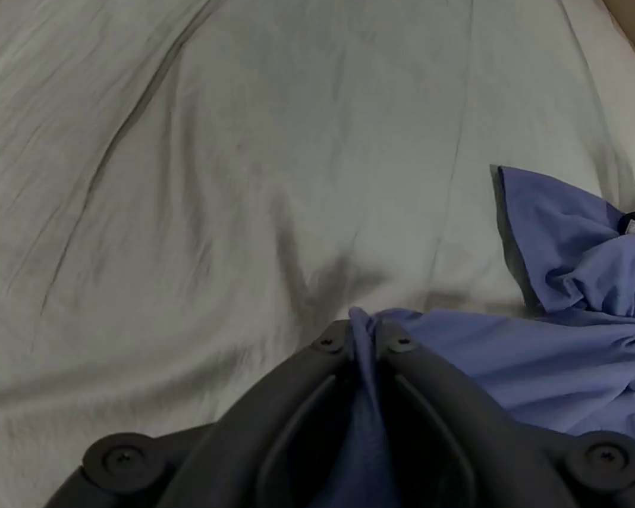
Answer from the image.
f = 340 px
Question: If I drew a straight line from pixel <406, 33> to pixel <170, 275>, how long would it be? Give it in millimetres.
Answer: approx. 309 millimeters

Question: If I drew a straight line from pixel <185, 288> to pixel <562, 196>, how long would it be? Give it in millimetres.
Answer: approx. 304 millimeters

Question: If I drew a straight line from pixel <299, 94> to pixel <433, 129>, how long would it be? Give it in millimetres.
Answer: approx. 112 millimeters

